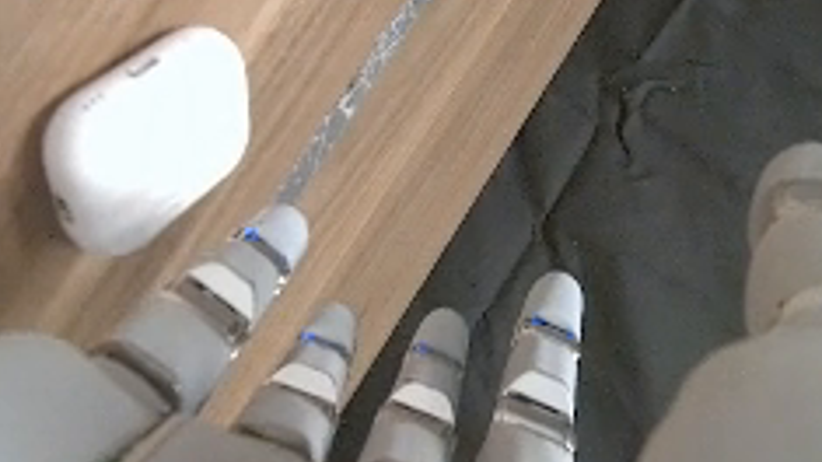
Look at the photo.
sensor-to-case distance (centimetres): 19.7
the case width, estimated (centimetres): 4.0
the case length estimate (centimetres): 6.0
